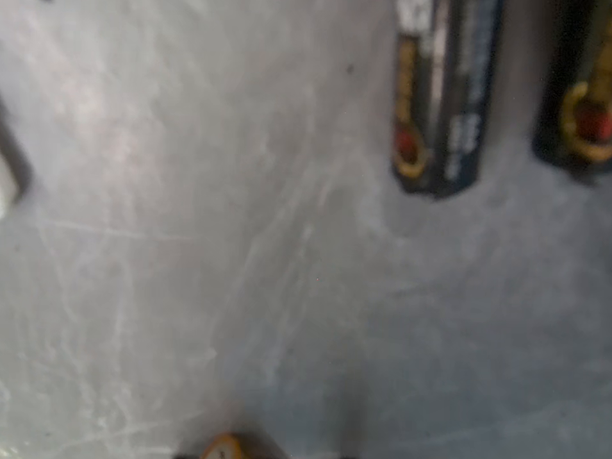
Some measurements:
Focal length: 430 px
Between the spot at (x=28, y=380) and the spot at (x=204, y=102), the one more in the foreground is the spot at (x=204, y=102).
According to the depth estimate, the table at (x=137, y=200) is 6.0 cm from the camera.
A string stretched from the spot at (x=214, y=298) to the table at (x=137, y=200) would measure 1.9 cm.
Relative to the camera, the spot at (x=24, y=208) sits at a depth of 5.9 cm.
